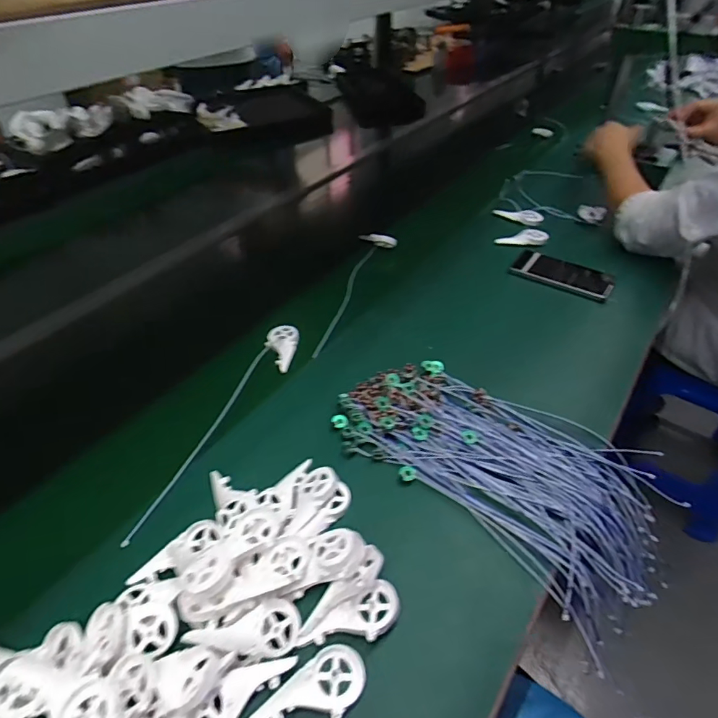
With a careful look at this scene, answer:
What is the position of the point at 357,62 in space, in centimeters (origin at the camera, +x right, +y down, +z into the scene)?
(-0.6, -119.3, 188.3)

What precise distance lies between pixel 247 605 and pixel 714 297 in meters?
0.975

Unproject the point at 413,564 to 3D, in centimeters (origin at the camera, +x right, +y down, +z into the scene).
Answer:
(5.9, 22.4, 51.8)

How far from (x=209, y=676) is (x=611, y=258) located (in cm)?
95.9

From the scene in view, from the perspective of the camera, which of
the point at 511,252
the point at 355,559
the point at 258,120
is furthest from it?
the point at 258,120

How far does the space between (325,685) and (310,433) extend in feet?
0.871

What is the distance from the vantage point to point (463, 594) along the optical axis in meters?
0.484

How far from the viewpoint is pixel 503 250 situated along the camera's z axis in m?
0.880

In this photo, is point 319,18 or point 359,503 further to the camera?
point 319,18

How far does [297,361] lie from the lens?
0.711m

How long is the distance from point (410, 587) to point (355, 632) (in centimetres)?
11.6

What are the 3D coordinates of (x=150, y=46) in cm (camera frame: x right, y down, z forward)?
(-94.6, -141.7, 210.9)

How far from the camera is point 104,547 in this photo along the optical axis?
0.491m

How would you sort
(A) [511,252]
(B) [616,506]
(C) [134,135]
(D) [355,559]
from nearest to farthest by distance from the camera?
1. (D) [355,559]
2. (B) [616,506]
3. (A) [511,252]
4. (C) [134,135]

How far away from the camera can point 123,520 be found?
20.56 inches

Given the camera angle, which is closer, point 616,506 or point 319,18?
point 616,506

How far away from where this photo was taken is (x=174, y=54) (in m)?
2.184

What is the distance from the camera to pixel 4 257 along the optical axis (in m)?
1.138

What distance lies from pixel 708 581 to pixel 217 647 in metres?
1.467

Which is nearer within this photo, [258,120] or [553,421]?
[553,421]

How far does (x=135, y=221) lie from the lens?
135.2cm

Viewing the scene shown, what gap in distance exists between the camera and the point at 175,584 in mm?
437

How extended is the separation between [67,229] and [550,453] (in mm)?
1280
